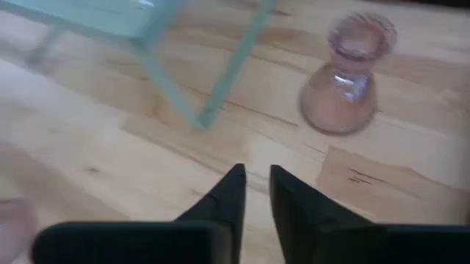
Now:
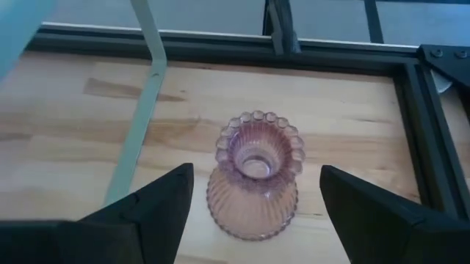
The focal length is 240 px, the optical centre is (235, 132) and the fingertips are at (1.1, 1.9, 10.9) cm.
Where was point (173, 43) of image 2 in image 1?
out of view
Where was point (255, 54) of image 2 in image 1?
out of view
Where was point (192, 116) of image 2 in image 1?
[294, 28]
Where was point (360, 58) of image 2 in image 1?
out of view
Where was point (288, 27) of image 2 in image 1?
out of view
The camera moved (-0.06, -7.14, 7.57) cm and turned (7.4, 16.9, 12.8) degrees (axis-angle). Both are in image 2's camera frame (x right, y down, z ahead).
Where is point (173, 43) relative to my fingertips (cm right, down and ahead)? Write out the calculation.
Same point in image 1: out of view, so can't triangulate
Depth by eye ≈ 23.8 cm
Right of the camera = (x - centre x) · depth / focal length = (173 - 235) · 23.8 / 240 = -6.1 cm
Down from the camera = (y - centre y) · depth / focal length = (43 - 132) · 23.8 / 240 = -8.8 cm
Offset = (right, down, depth) - fingertips = (-6.1, -8.8, 23.8) - (1.1, 1.9, 10.9) = (-7.2, -10.7, 12.9) cm
Between the fingers? no
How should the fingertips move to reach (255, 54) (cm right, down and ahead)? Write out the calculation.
Same point in image 1: out of view, so can't triangulate
Depth by eye ≈ 22.2 cm
Right of the camera = (x - centre x) · depth / focal length = (255 - 235) · 22.2 / 240 = 1.9 cm
Down from the camera = (y - centre y) · depth / focal length = (54 - 132) · 22.2 / 240 = -7.2 cm
Offset = (right, down, depth) - fingertips = (1.9, -7.2, 22.2) - (1.1, 1.9, 10.9) = (0.8, -9.1, 11.3) cm
Between the fingers? no
